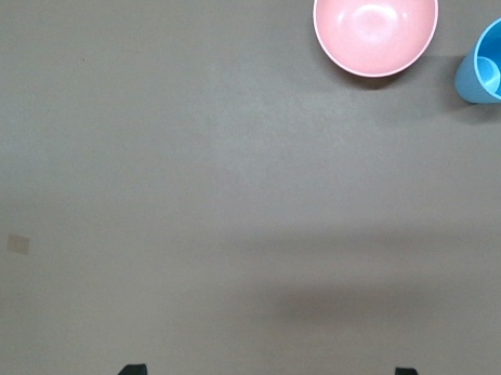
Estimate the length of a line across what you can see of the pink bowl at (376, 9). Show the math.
True size ≈ 13.5 cm
Edge pixels: (314, 19), (436, 19)
Apparent size = 436 - 314 = 122 px
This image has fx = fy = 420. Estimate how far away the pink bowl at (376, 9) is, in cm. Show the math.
Distance = focal length × true size / apparent size = 420 × 13.5 / 122 = 46.5 cm
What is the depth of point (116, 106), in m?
0.532
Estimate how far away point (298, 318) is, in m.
0.561
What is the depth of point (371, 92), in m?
0.515
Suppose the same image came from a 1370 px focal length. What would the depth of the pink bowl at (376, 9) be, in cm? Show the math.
Distance = focal length × true size / apparent size = 1370 × 13.5 / 122 = 151.6 cm
